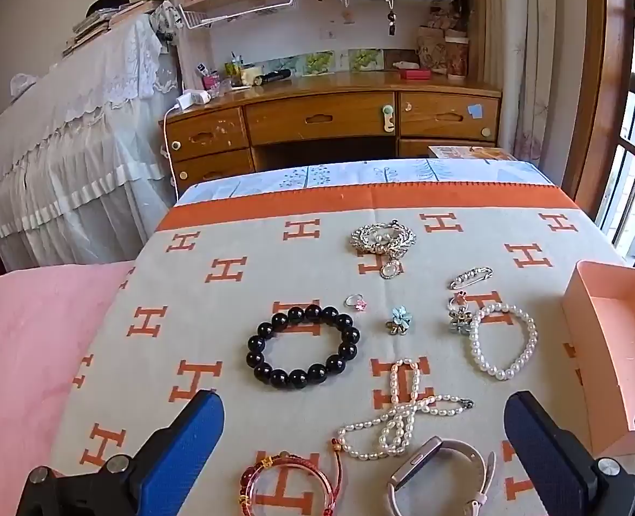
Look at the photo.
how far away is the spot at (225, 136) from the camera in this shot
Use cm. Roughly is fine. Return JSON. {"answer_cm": 108}
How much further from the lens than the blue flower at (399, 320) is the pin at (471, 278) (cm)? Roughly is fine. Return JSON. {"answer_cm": 4}
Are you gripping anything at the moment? No, my jaws are wide open and nothing is held between them.
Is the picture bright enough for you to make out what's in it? Yes, the scene is well lit, with daylight coming in from the right, and the main items are easy to see.
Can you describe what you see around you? I'm looking at a table covered with a pale cloth patterned with orange H shapes, with bracelets, a string of white beads and other small jewellery spread over it. An open pink box sits at the right edge. Behind the table there is a wooden desk with drawers, and to the left something is draped in white lacy fabric.
